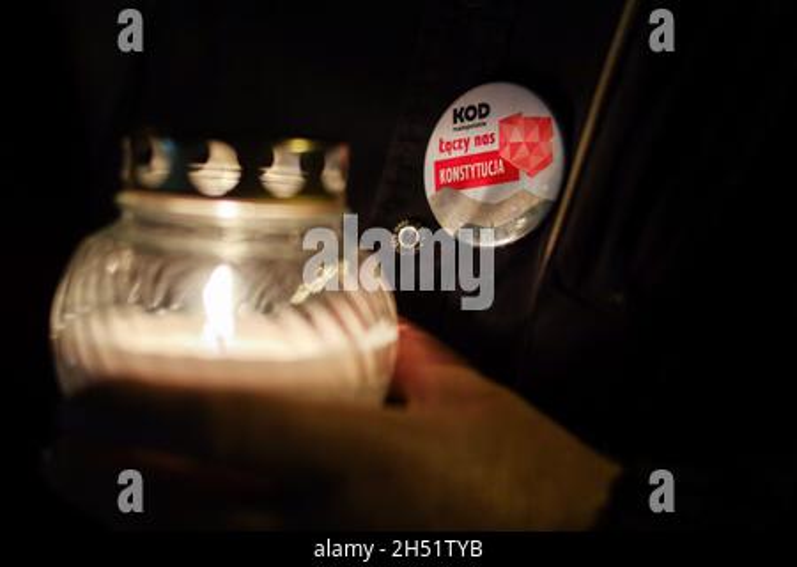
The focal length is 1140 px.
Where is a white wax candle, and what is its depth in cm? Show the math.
Pixel: (236, 349)
Edges: (59, 342), (388, 353)
Span in pixels = √((388 - 59)² + (353 - 342)²) = 329 px
Actual span ≈ 9.7 cm
Distance from the camera = focal length · actual span / span in pixels = 1140 · 9.7 / 329 = 33.6 cm
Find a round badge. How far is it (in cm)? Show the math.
Pixel: (495, 165)
Edges: (475, 245), (514, 85)
Span in pixels = √((514 - 475)² + (245 - 85)²) = 165 px
Actual span ≈ 5.9 cm
Distance from the camera = focal length · actual span / span in pixels = 1140 · 5.9 / 165 = 40.8 cm
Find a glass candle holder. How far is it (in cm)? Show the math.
Pixel: (222, 282)
Edges: (69, 268), (392, 300)
Span in pixels = √((392 - 69)² + (300 - 268)²) = 325 px
Actual span ≈ 9.6 cm
Distance from the camera = focal length · actual span / span in pixels = 1140 · 9.6 / 325 = 33.7 cm
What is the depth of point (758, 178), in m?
0.38
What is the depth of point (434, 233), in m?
0.41
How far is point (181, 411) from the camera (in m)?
0.33
